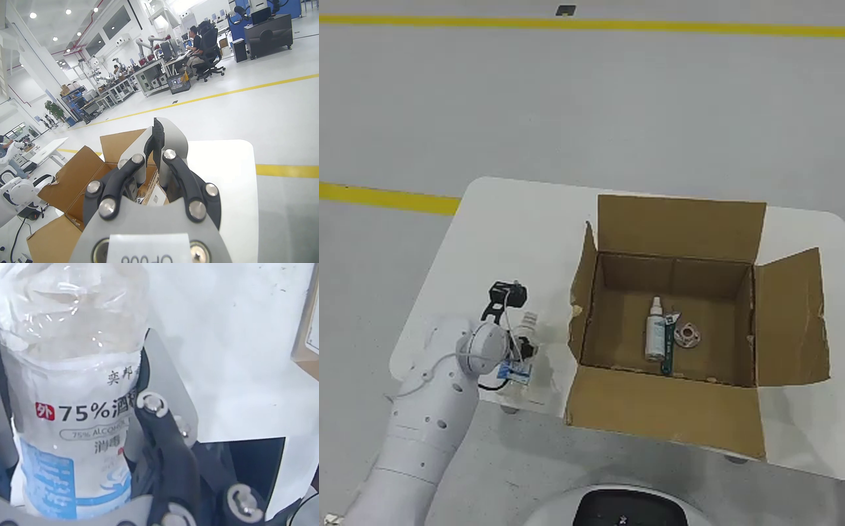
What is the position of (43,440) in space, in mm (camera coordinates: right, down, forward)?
(-45, 19, 111)

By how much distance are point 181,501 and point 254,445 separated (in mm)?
753

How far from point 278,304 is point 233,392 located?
6.7 centimetres

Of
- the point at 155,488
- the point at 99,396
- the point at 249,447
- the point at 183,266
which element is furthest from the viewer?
the point at 249,447

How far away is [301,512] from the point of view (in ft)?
5.60

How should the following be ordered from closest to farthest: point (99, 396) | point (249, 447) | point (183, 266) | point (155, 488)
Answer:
point (155, 488) < point (99, 396) < point (183, 266) < point (249, 447)

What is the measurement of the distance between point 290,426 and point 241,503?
0.20 metres

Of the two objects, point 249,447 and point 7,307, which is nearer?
point 7,307

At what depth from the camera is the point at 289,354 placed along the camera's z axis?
0.22m

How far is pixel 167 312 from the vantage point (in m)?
0.18

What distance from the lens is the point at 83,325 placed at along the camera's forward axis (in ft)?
0.29

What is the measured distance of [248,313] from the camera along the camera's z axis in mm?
193

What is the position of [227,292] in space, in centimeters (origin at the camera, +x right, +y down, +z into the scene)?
(4.1, -6.1, 18.0)

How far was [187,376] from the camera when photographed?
211mm

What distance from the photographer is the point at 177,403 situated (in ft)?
0.35

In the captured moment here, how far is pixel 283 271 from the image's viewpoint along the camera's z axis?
0.18 meters

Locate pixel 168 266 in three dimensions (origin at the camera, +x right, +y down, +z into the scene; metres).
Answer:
(0.007, -0.071, 0.159)

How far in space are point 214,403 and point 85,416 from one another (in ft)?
0.47

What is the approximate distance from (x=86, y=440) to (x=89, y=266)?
2.58 inches

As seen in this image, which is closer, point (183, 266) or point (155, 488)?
point (155, 488)

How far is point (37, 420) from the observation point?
0.10m

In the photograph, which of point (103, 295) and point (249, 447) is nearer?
point (103, 295)
